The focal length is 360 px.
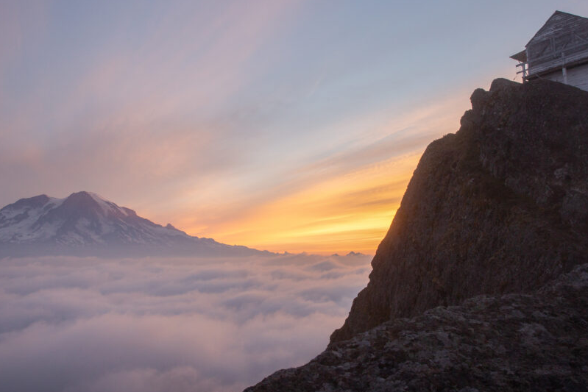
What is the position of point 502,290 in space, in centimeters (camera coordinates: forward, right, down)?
(1777, 1051, 472)

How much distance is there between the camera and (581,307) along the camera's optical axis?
347 inches

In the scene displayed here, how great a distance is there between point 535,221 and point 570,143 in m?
6.28

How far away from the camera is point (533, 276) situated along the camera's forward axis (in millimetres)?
16452

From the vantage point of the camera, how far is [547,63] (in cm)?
3691

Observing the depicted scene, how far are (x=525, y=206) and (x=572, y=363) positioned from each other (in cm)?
1621

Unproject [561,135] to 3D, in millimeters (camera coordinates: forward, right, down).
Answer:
(21803, 16932, -3816)

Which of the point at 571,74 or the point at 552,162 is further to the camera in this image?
the point at 571,74

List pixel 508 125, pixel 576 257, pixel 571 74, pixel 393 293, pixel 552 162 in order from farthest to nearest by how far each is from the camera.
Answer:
1. pixel 571 74
2. pixel 393 293
3. pixel 508 125
4. pixel 552 162
5. pixel 576 257

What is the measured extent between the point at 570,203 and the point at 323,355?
59.9 ft

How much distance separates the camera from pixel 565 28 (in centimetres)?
3604

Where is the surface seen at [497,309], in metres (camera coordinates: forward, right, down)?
(9.02, 5.19, 2.87)

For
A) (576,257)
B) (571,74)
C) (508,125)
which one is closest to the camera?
(576,257)

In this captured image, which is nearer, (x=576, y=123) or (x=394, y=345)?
(x=394, y=345)

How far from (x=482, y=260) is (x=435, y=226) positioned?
617 centimetres

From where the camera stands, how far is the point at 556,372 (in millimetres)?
6624

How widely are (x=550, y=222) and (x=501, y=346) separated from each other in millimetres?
14706

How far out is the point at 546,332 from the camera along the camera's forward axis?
7.82 meters

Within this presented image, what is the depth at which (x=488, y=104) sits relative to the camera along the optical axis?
90.1ft

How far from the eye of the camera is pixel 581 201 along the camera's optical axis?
18251 millimetres

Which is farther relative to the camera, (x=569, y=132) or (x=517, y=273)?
(x=569, y=132)

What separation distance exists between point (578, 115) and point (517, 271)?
40.4 feet

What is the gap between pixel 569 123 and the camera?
72.4 ft
